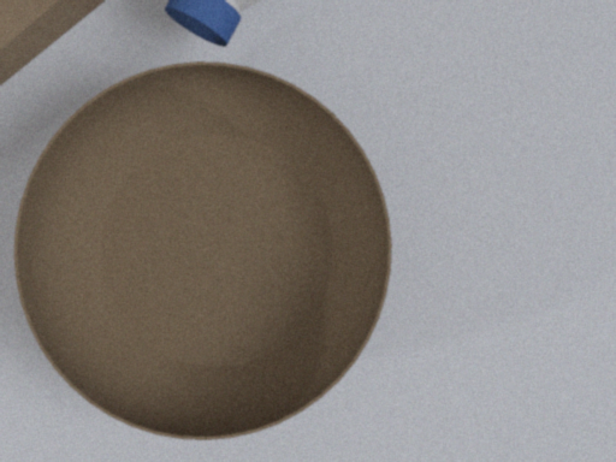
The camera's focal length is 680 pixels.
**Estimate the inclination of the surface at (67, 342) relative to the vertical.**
20°.

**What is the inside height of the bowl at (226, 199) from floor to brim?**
4.0cm.

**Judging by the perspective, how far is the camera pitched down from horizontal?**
88°.

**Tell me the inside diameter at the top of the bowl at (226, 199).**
15.0cm.

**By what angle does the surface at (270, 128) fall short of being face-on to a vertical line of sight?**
41°.

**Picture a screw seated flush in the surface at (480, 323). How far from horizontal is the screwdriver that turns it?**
90°.

